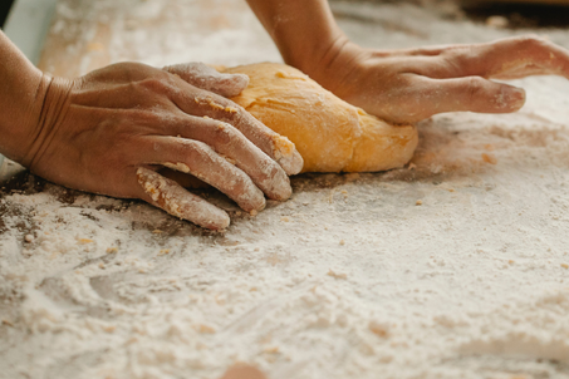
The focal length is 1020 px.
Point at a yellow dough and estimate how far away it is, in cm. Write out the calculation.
Pixel: (323, 123)
Edge pixels: (225, 70), (403, 163)
Size in pixels = √((403 - 225)² + (163 - 70)²) = 201 px
Physical size ≈ 13.5 cm
Depth = focal length × physical size / size in pixels = 1020 × 13.5 / 201 = 68.5 cm
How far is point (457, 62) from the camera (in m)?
0.73
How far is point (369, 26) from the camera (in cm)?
93.2
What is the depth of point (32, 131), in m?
0.64
